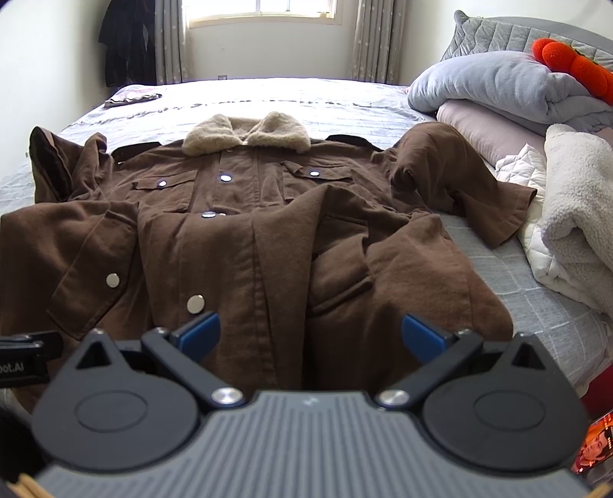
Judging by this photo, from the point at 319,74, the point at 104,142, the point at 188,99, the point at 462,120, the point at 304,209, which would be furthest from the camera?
the point at 319,74

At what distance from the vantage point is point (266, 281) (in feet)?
0.68

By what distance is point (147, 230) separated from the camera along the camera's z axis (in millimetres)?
237

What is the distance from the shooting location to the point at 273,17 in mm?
1840

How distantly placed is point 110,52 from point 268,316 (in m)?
2.58

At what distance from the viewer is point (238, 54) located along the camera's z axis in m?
2.01

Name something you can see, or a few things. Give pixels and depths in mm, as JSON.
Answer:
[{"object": "sleeve", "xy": [459, 184], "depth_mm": 446}, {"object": "brown coat", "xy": [236, 229], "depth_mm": 234}, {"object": "bed", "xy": [499, 275], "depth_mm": 315}]

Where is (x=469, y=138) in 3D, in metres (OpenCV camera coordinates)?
(0.473, -0.328, 0.705)

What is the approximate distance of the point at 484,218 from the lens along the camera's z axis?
37.5cm

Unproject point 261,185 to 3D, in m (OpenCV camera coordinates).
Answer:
(-0.075, -0.097, 0.427)

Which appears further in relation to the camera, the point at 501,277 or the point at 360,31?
the point at 360,31

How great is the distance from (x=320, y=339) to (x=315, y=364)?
2.1cm

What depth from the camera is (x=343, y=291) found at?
201mm

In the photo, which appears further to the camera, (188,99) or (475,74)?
(188,99)

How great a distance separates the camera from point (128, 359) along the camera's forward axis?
7.2 cm

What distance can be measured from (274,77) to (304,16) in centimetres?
65.9

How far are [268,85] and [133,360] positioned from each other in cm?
138.4

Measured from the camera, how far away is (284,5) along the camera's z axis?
1.86 m
